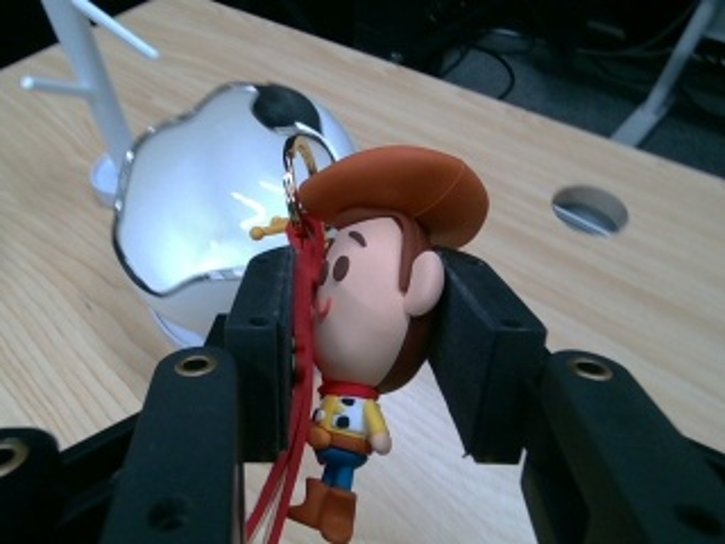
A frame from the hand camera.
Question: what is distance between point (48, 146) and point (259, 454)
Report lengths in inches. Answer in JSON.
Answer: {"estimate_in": 17.0}

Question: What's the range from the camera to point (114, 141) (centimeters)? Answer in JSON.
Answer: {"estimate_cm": 32.8}

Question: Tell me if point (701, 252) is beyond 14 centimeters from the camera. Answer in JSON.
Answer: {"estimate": true}

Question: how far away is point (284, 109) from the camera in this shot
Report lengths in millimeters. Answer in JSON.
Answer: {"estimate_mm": 220}

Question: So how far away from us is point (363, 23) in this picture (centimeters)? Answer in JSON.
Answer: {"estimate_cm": 140.9}

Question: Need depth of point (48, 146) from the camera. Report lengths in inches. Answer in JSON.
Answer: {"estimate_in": 15.7}

